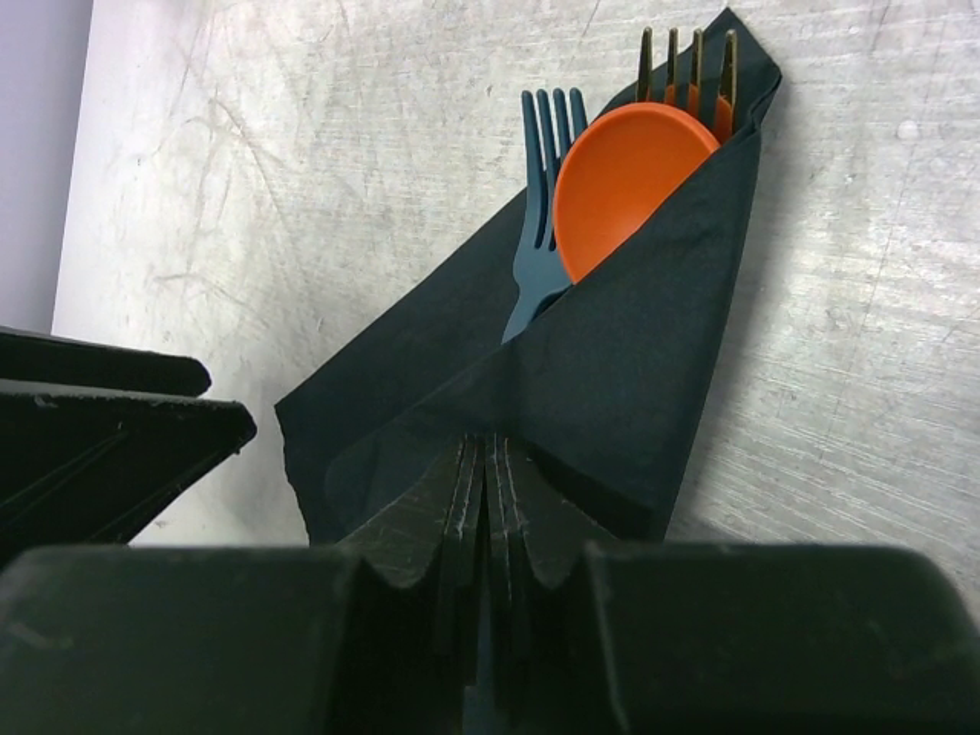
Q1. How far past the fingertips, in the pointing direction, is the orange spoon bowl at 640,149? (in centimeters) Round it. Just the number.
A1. 3

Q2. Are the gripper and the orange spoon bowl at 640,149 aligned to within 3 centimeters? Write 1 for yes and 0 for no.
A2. 0

